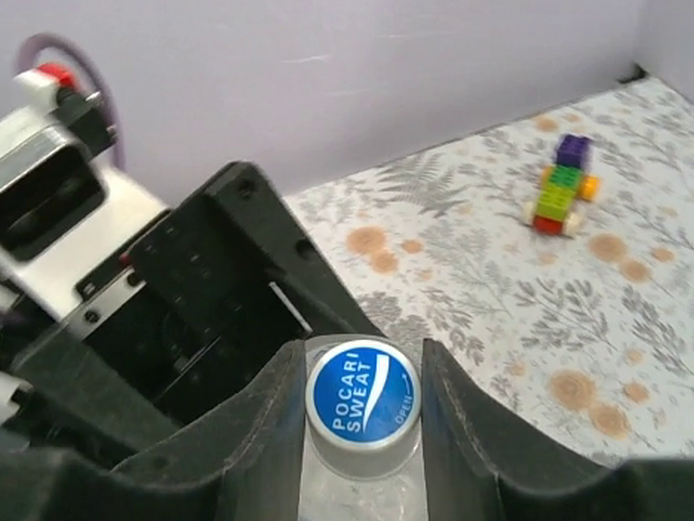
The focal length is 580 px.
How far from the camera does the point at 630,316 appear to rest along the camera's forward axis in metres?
0.556

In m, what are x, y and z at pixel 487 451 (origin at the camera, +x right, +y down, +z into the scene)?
(0.019, 0.026, 0.078)

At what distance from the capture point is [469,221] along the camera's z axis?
672 mm

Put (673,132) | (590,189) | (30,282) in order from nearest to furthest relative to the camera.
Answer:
(30,282) → (590,189) → (673,132)

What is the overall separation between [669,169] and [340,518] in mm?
671

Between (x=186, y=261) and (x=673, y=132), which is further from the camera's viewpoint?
(x=673, y=132)

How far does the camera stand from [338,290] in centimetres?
22.6

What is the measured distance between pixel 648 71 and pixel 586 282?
0.418m

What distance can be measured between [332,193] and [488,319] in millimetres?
267

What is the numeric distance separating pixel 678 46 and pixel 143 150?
0.699m

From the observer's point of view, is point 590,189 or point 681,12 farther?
point 681,12

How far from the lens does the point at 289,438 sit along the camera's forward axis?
86mm

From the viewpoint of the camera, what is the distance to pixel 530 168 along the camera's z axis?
0.717m

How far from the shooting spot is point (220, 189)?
22.5 centimetres

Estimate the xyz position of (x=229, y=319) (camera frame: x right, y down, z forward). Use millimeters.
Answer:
(-49, 25, 244)

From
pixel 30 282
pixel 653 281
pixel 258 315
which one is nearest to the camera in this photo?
pixel 30 282

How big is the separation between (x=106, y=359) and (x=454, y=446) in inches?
7.16

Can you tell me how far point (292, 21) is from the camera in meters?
0.651

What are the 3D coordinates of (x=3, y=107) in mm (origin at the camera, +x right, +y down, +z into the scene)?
(-350, -155, 610)

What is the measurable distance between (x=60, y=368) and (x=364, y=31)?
0.585 m

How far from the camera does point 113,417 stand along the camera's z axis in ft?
0.655

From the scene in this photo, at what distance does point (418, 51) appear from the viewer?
725 mm

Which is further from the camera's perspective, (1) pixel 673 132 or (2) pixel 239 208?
(1) pixel 673 132
